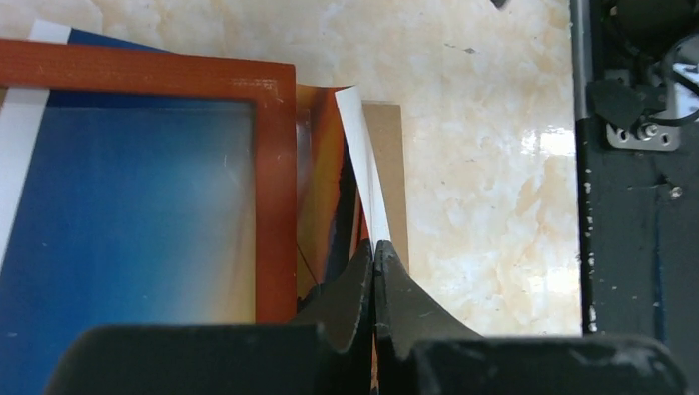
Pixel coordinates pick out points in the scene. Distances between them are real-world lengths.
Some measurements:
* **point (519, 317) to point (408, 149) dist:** 0.135 m
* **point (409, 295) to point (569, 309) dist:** 0.248 m
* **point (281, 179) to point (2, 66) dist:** 0.132 m
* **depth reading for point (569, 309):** 0.291 m
